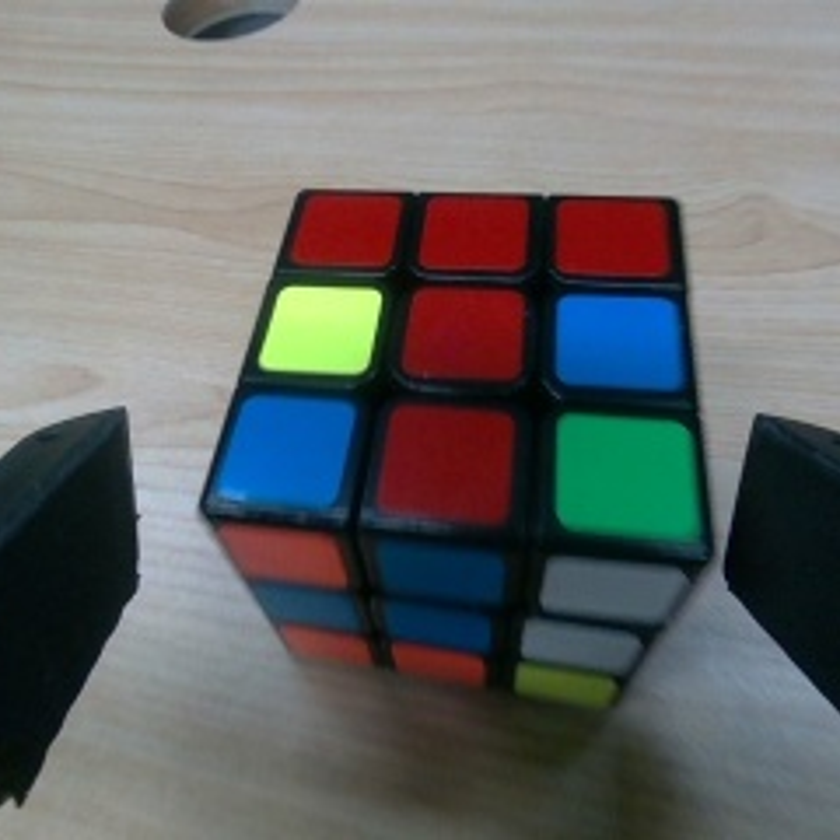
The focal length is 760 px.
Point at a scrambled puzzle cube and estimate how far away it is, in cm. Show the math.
Pixel: (456, 491)
Edges: (219, 445), (702, 453)
Size in the image = √((702 − 219)² + (453 − 445)²) = 483 px
Physical size ≈ 4.9 cm
Distance = focal length × physical size / size in the image = 760 × 4.9 / 483 = 7.7 cm
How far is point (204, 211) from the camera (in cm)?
20.4
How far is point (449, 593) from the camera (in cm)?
9.6
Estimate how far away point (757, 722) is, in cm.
11.8
